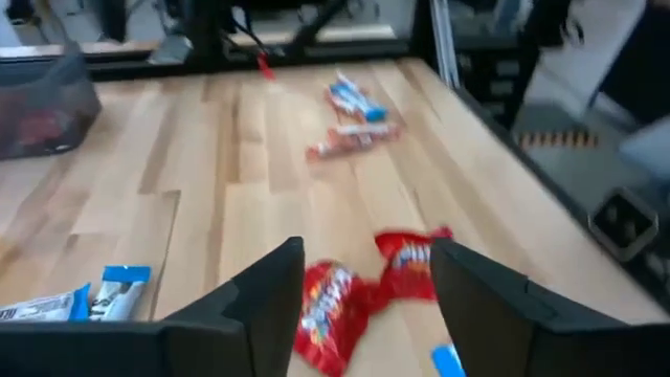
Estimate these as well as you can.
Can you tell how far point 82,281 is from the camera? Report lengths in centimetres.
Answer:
Approximately 25.9 centimetres.
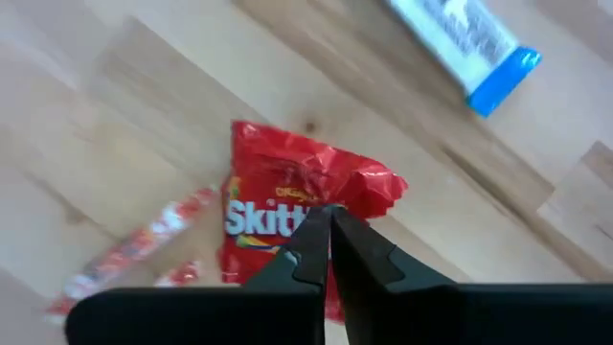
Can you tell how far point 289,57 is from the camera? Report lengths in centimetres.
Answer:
Approximately 14.1 centimetres.
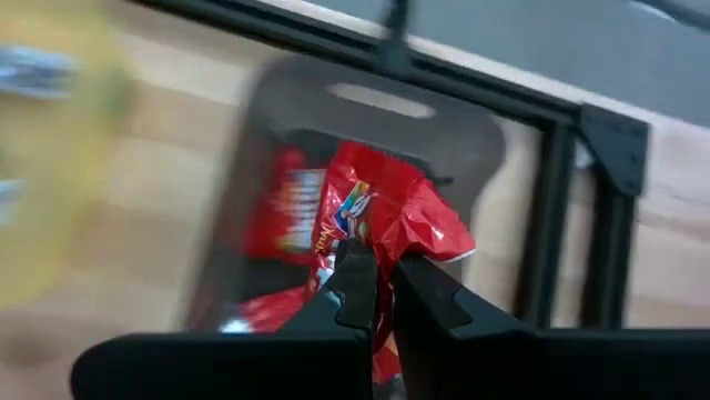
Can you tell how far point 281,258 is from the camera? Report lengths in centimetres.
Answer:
Approximately 23.8 centimetres.
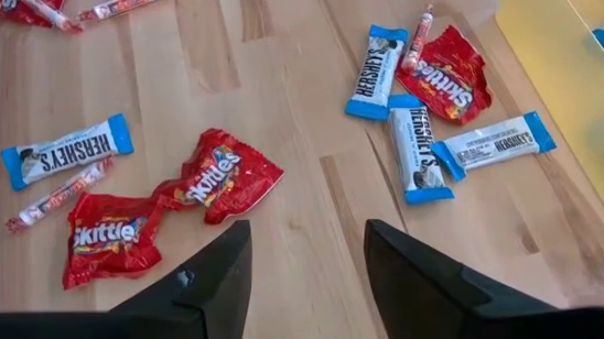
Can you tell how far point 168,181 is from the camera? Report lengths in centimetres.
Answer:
Approximately 26.5 centimetres.
